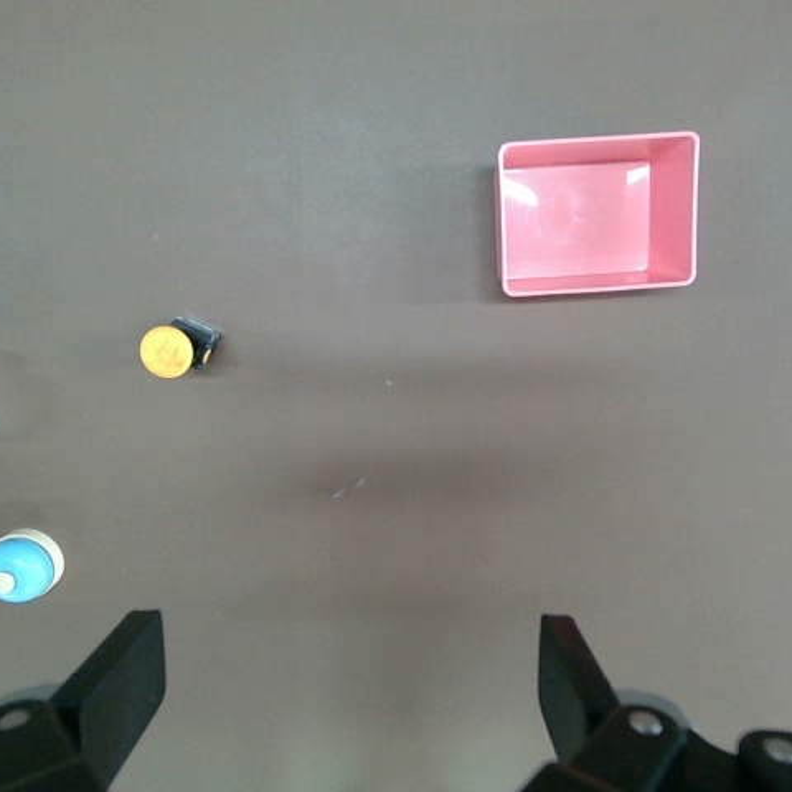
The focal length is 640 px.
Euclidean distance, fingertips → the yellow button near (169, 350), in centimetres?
Around 35.8cm
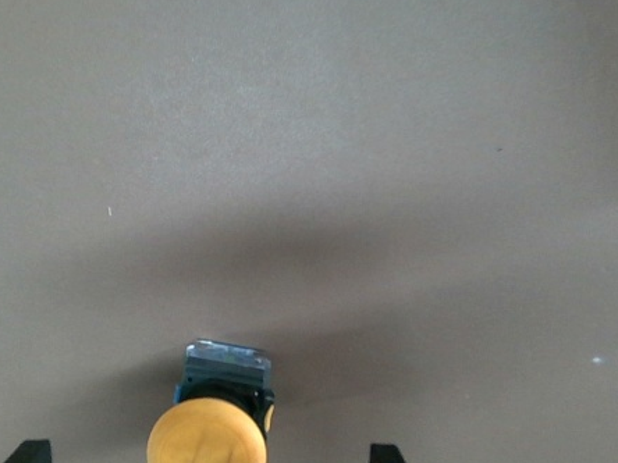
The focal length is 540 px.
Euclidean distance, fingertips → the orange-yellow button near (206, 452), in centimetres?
Around 0.8cm
